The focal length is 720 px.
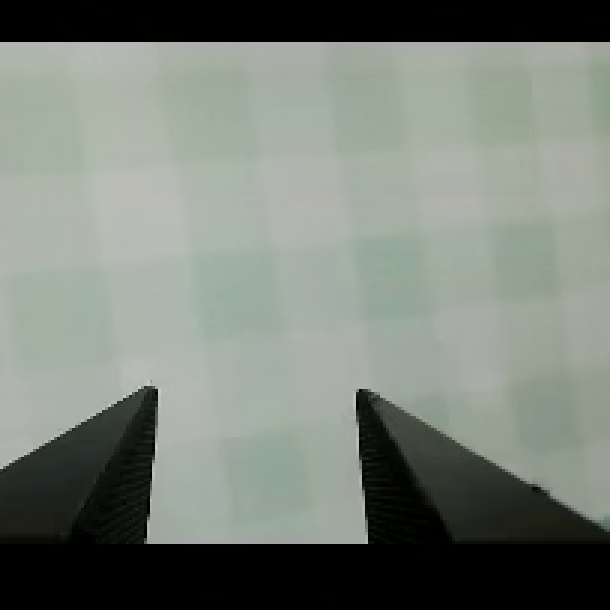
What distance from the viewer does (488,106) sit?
37.7cm

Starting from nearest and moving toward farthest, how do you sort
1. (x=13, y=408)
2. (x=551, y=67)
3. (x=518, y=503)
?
(x=518, y=503) → (x=13, y=408) → (x=551, y=67)

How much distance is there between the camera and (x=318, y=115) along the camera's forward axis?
0.341 metres

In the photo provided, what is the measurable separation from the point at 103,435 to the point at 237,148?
0.247m

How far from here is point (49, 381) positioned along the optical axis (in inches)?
11.62

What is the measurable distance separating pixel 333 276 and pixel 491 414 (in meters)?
0.112

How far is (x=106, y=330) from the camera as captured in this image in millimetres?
304

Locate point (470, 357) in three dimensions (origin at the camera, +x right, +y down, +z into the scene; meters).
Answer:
(0.084, 0.027, 0.370)

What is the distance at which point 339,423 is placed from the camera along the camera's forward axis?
0.342 m

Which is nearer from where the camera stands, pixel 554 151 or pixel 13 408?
pixel 13 408

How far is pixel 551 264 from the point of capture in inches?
15.34

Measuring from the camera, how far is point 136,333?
0.309m

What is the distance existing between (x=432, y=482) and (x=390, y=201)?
11.01 inches

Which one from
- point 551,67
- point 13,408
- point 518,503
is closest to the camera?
point 518,503

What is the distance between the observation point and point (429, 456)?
94 millimetres

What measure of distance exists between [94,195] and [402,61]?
0.544 ft

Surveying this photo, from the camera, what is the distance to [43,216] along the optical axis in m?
0.296

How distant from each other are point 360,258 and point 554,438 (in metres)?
0.145

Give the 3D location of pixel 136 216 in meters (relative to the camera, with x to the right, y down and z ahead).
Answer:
(-0.073, -0.038, 0.310)

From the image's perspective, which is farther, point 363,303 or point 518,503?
point 363,303

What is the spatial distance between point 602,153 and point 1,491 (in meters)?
0.395

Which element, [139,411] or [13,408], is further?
[13,408]

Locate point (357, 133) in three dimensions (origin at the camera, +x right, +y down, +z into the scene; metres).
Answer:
(0.025, -0.083, 0.349)
